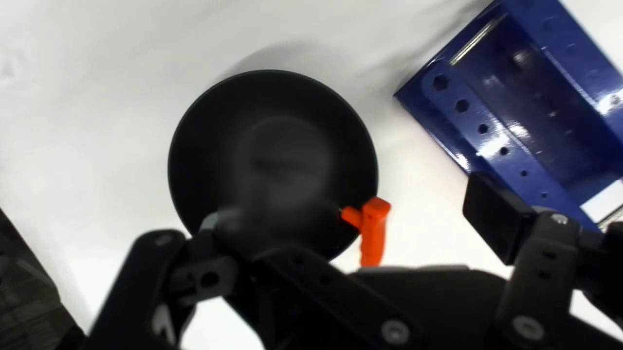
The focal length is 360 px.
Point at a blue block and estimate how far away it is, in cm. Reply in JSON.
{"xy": [525, 112], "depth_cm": 33.1}
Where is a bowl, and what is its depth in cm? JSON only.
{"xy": [277, 146], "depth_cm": 37.3}
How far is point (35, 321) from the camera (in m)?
1.524
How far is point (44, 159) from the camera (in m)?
0.413
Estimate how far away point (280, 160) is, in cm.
37.6
